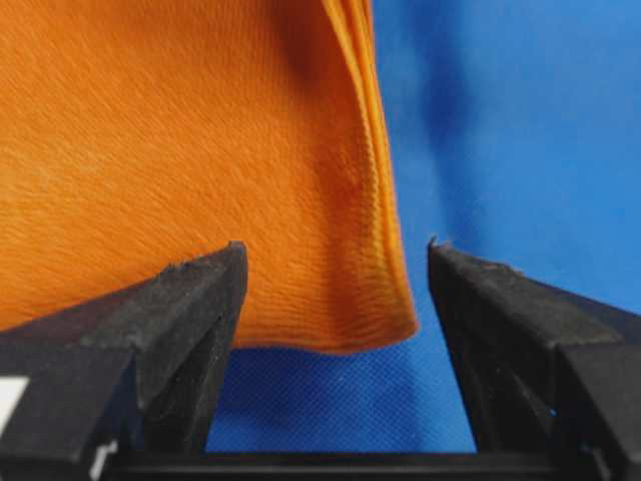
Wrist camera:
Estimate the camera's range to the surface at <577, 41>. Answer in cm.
The camera is 23.7 centimetres from the surface at <577, 41>.
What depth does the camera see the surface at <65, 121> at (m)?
It's about 0.213 metres away.
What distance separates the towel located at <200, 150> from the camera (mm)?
Roughly 209 millimetres from the viewpoint.
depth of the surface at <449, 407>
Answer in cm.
19.2 centimetres from the camera.
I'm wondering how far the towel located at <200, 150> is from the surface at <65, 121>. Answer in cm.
About 4.7 centimetres apart.
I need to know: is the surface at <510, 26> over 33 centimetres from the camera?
no
